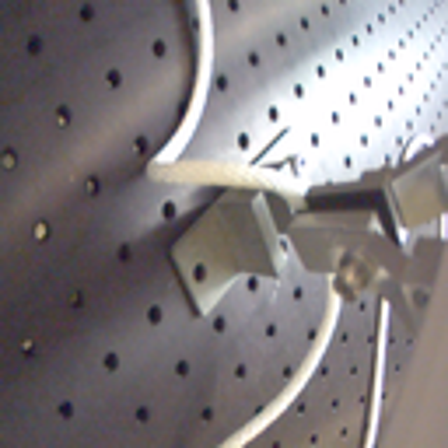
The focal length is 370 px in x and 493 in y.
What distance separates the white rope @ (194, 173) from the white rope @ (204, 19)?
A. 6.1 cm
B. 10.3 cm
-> A. 6.1 cm
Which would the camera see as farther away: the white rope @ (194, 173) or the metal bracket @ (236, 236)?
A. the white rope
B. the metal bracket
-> B. the metal bracket
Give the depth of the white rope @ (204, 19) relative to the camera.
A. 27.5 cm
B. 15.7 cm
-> B. 15.7 cm
